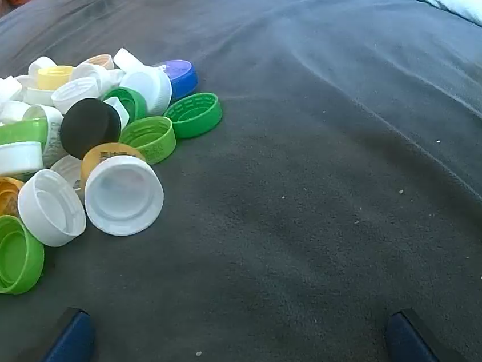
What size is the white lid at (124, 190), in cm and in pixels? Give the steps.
Actual span ≈ 3.0 cm
Opposite edges: (124, 155), (124, 235)
Span in pixels = 235 - 155 = 80 px
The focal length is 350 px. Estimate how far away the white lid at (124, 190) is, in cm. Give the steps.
Depth = focal length * actual span / span in pixels = 350 * 3.0 / 80 = 13.1 cm
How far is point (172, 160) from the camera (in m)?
0.160
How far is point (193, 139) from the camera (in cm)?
16.8
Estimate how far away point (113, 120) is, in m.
0.152
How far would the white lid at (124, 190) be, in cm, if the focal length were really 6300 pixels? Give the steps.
Depth = focal length * actual span / span in pixels = 6300 * 3.0 / 80 = 236.2 cm
